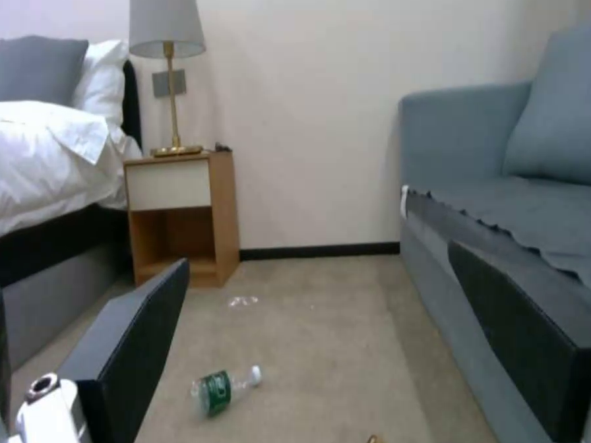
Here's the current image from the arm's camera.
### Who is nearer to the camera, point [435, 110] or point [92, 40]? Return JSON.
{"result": "point [435, 110]"}

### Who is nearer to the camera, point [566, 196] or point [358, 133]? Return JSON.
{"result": "point [566, 196]"}

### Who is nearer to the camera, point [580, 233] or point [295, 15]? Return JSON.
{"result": "point [580, 233]"}

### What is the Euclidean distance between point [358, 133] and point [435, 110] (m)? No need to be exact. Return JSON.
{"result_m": 0.4}

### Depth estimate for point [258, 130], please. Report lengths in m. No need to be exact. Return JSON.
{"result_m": 1.6}

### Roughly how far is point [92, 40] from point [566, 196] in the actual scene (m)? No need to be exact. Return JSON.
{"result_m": 2.0}

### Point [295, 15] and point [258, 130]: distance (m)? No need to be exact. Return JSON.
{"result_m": 0.4}

